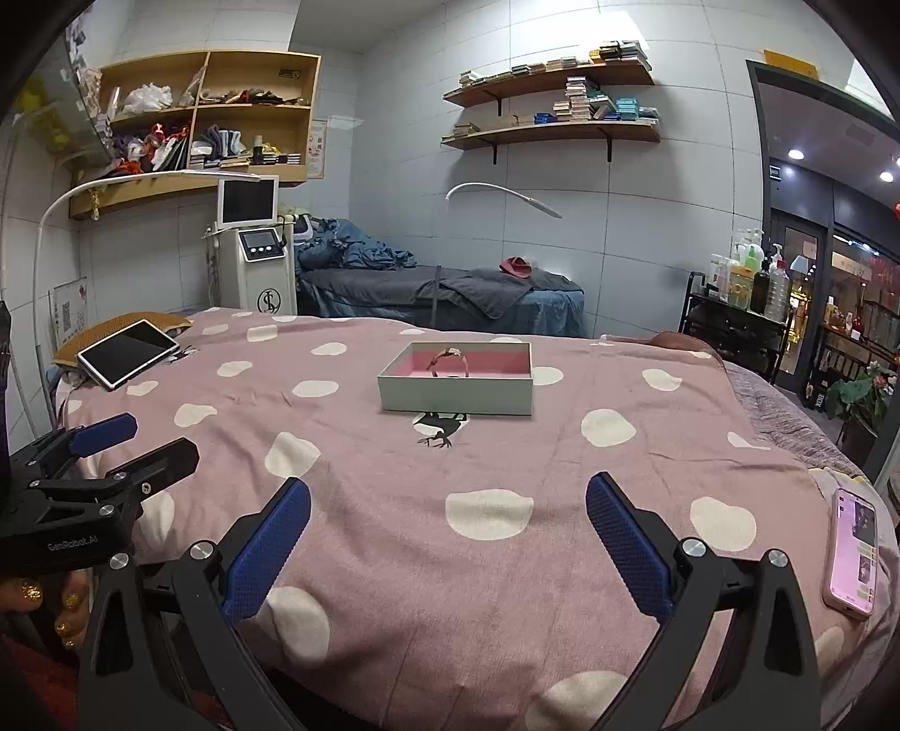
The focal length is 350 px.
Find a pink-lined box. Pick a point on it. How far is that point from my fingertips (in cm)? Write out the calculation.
Where the fingertips would meet: at (452, 474), depth ≈ 12.9 cm
Pink-lined box: at (498, 384), depth ≈ 40.8 cm
Forward = object depth − fingertip depth = 40.8 − 12.9 = 27.9 cm
Right of the fingertips ≈ 5.7 cm
Down from the fingertips ≈ -3.0 cm
Total distance = √(forward² + right² + down²) = √(27.9² + 5.7² + (-3.0)²) = 28.6 cm
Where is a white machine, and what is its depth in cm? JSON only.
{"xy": [251, 255], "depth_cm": 134.1}
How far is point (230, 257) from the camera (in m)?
1.303
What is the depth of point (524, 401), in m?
0.410
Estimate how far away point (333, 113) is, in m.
2.292
